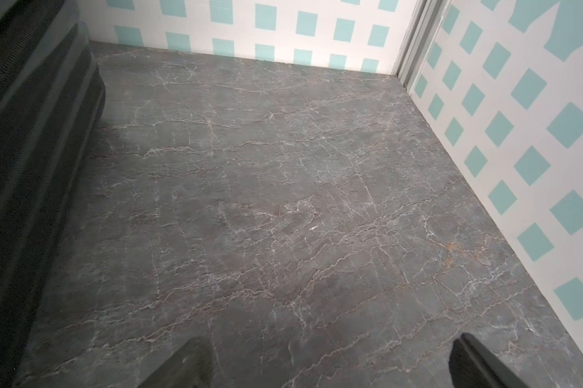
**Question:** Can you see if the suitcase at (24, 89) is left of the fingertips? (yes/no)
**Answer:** yes

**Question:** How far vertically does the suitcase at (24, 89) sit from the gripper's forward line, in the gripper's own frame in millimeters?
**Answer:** 73 mm up

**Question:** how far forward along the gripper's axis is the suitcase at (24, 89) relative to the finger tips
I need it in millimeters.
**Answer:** 94 mm

